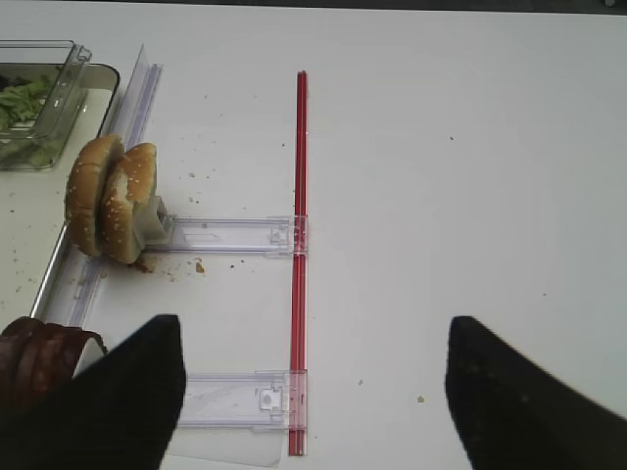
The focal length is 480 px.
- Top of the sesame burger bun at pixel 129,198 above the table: 8.4 cm
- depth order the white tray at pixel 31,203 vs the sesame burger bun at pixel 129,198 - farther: the white tray
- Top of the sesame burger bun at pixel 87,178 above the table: 9.8 cm
